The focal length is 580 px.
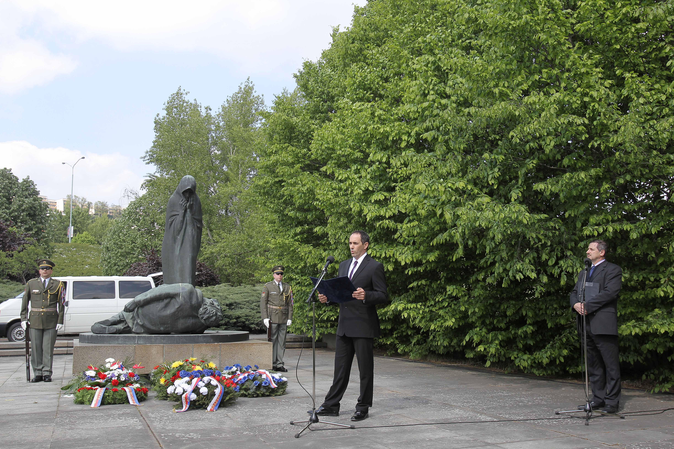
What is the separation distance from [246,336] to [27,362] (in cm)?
362

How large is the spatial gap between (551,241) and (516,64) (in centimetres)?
275

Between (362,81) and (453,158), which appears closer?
(453,158)

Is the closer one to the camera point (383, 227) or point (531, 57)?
point (531, 57)

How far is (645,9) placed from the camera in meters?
7.58

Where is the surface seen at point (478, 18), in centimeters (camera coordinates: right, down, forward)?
(237, -345, 974)

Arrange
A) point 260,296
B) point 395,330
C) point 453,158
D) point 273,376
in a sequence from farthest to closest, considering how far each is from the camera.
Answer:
point 260,296, point 395,330, point 453,158, point 273,376

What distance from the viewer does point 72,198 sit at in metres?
71.2

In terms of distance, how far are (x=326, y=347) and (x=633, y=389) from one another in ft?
32.2

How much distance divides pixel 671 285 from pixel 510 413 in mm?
2818

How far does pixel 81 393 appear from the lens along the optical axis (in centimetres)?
697

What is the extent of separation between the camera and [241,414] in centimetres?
639

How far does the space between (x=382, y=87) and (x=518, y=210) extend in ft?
23.4

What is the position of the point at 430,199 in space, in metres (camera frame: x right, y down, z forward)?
(1.46, -0.39, 9.14)

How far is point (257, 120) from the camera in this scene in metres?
40.7

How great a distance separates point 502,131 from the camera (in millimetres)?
9375

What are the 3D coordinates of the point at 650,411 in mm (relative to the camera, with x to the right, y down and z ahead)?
(3568, 2133, 6625)

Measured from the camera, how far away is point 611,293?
6.67 m

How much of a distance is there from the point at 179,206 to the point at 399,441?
5.43 m

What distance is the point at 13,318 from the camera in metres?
16.8

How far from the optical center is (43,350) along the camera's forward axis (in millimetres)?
9531

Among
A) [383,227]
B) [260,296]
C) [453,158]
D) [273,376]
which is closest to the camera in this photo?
[273,376]

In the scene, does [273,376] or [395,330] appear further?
[395,330]
